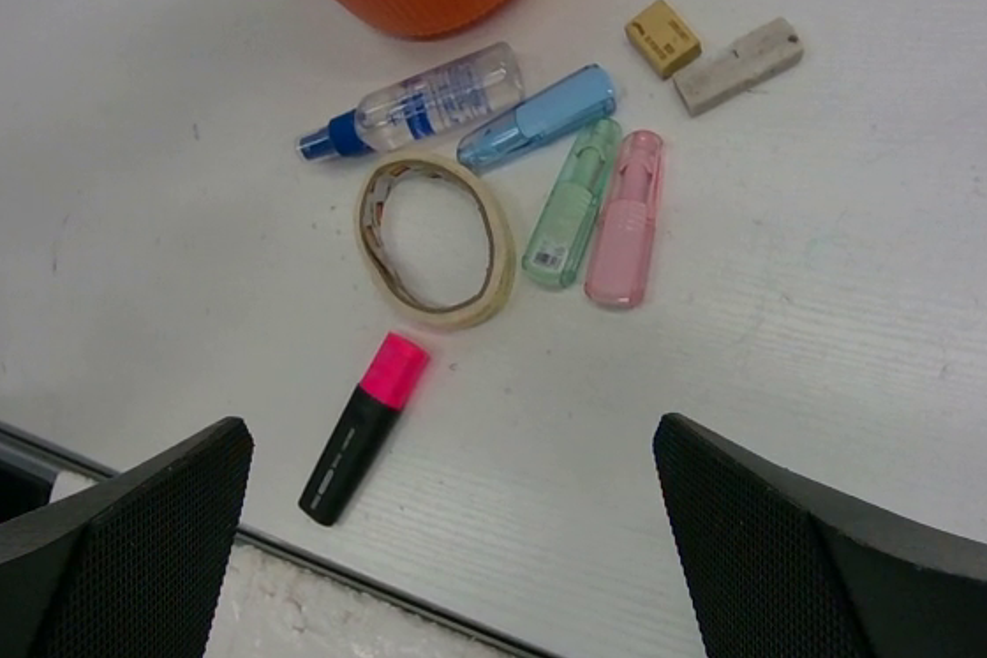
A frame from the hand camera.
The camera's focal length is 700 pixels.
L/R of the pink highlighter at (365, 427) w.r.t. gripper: left
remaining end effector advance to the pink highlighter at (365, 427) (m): 0.107
